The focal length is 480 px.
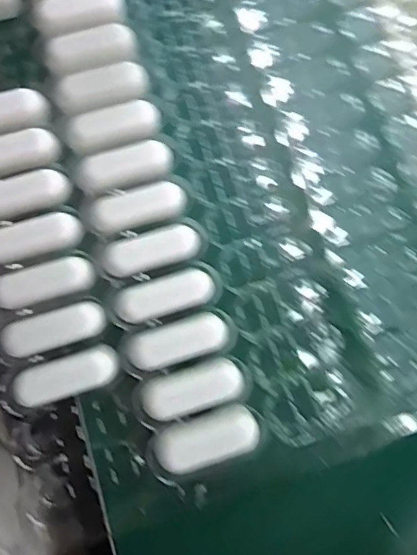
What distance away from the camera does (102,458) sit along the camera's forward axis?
12.81 inches

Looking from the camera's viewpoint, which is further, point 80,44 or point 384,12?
point 384,12

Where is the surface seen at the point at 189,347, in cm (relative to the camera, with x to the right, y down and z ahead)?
(-1.4, 4.2, 31.6)

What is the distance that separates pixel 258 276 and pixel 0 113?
213 mm

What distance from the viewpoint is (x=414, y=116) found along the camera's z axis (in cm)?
35.6

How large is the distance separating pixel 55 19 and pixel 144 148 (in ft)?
0.381

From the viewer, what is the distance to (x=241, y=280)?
1.121 ft

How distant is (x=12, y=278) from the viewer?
298mm

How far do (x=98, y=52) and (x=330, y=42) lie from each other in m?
0.180

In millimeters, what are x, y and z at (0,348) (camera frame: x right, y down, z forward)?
(-130, 42, 297)

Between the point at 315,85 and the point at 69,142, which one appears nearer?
the point at 69,142

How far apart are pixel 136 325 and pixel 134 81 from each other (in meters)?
0.171

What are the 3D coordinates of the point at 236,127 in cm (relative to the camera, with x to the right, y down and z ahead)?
(2.1, -11.4, 34.7)

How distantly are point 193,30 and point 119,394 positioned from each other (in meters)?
0.276

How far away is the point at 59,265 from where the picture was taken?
30.4 centimetres

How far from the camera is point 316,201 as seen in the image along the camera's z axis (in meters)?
0.349

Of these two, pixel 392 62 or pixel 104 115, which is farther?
pixel 392 62

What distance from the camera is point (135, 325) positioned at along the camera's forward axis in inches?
12.63

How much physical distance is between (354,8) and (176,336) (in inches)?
11.20

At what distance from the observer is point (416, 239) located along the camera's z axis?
1.160 feet

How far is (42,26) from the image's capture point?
1.012 ft
